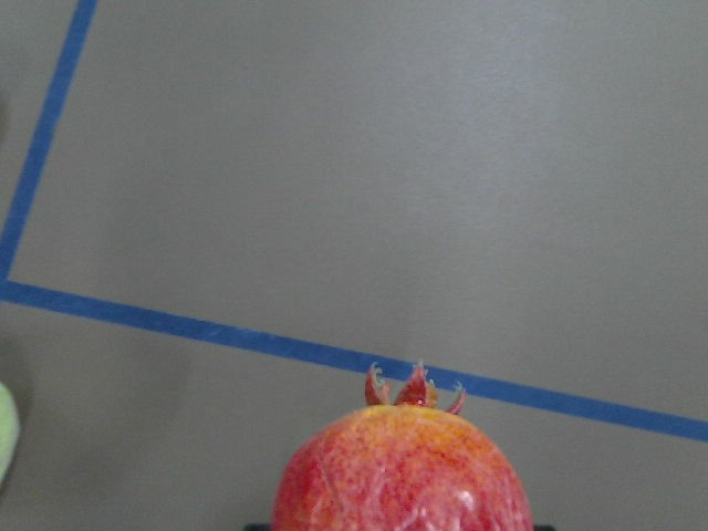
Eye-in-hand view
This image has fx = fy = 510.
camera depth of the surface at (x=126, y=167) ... 262 millimeters.
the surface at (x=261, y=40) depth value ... 275 millimeters.
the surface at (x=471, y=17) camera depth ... 285 millimeters.
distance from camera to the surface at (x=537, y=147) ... 275 millimeters.
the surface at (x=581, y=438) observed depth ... 252 millimeters.
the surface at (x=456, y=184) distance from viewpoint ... 269 millimeters.
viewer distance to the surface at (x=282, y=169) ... 265 millimeters.
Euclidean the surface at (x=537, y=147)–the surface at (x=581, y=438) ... 151 millimeters.
